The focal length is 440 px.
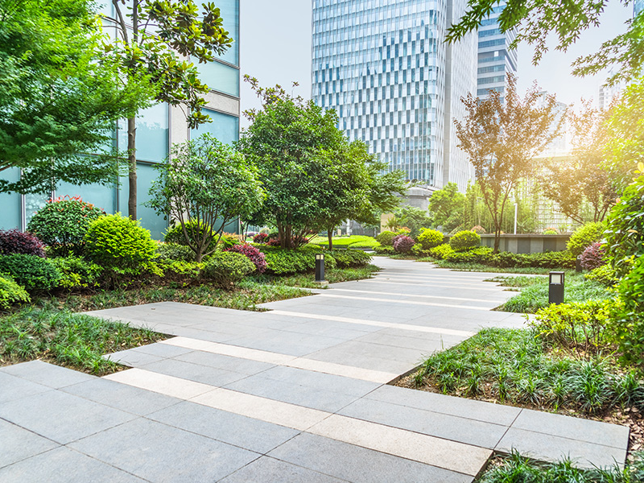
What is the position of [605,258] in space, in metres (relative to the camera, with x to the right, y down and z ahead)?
(2.32, 0.14, 3.52)

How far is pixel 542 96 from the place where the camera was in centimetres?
1939

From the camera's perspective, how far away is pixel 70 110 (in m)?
6.78

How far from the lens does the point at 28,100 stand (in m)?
6.29

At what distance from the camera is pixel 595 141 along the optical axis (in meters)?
20.7

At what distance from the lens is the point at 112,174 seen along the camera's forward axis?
27.9 ft

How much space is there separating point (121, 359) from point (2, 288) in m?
3.07

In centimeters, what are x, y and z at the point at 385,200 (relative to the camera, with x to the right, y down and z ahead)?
(293, -188, 2008)

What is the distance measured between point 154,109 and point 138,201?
3103 millimetres

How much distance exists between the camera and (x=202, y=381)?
4307mm

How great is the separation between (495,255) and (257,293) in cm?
1395

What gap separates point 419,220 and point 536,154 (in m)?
27.8

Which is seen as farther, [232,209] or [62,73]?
[232,209]

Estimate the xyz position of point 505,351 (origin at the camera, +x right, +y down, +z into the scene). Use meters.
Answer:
(2.09, 1.25, 4.92)

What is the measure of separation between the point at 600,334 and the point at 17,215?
12701 mm

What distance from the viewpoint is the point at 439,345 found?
18.5 ft

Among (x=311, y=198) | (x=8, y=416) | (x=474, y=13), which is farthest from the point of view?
(x=311, y=198)

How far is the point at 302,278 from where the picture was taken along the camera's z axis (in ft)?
43.2

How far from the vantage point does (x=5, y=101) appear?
5894 mm

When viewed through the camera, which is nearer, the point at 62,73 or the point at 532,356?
the point at 532,356

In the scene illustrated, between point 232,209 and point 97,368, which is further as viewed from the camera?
point 232,209

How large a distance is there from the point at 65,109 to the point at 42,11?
1.40 metres

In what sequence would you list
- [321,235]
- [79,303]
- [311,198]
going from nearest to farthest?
1. [79,303]
2. [311,198]
3. [321,235]
